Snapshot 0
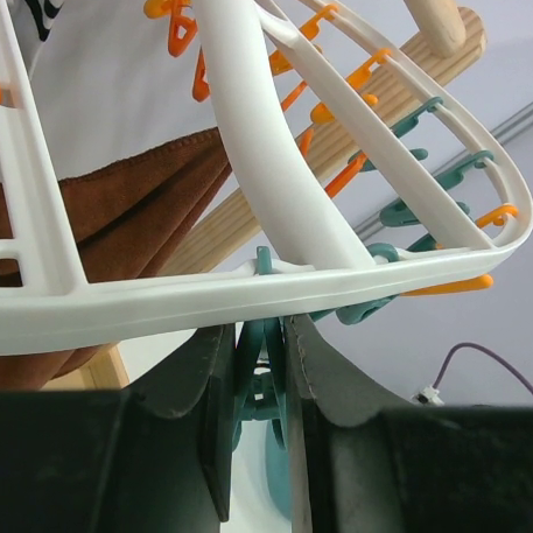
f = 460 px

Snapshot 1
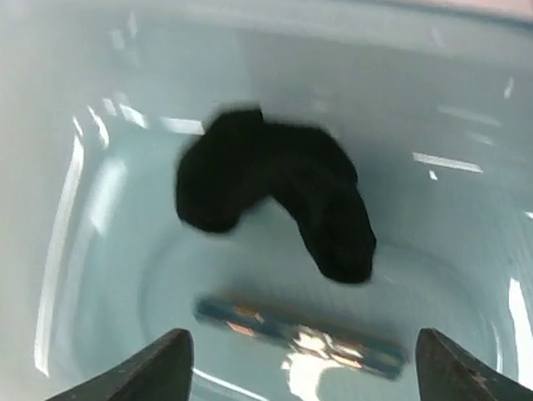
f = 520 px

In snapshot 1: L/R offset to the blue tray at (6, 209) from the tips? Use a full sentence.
The off-center distance of the blue tray at (6, 209) from the gripper centerline is 17.9 centimeters to the left.
